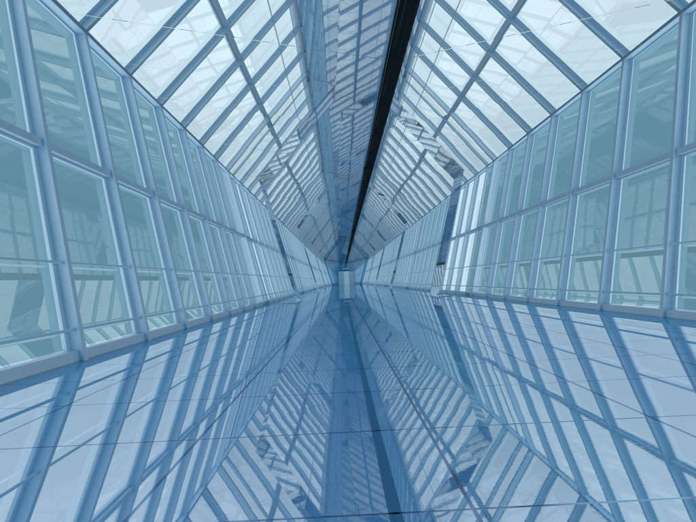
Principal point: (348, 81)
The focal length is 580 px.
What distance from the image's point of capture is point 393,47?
316 inches

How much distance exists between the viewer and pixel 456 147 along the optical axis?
16008 millimetres

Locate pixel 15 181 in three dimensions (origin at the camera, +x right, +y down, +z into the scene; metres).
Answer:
(-18.49, 5.54, 32.04)

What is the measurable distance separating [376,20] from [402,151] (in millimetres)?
8160

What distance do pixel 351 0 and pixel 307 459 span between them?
4996 millimetres

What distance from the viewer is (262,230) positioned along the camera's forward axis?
66.1 feet

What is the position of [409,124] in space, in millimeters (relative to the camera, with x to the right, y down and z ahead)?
(1282, 883, 11993)

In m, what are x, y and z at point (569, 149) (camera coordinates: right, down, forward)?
(12.83, 3.95, 33.37)

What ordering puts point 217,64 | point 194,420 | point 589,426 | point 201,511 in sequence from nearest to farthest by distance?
point 201,511
point 589,426
point 194,420
point 217,64

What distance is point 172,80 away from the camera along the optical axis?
10741 millimetres

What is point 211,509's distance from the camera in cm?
173

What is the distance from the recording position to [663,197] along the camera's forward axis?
106 feet

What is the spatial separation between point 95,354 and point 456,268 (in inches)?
614

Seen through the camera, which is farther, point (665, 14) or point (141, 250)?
point (141, 250)

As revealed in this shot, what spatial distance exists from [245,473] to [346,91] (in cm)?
781

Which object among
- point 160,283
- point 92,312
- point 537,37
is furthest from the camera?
point 92,312

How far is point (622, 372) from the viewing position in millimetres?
3717

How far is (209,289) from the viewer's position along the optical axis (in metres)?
24.2

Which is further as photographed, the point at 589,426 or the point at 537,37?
the point at 537,37

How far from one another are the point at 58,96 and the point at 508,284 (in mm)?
29327

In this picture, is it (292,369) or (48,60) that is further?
(48,60)

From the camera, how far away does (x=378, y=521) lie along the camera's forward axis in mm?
1595

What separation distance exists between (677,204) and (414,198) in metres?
18.6
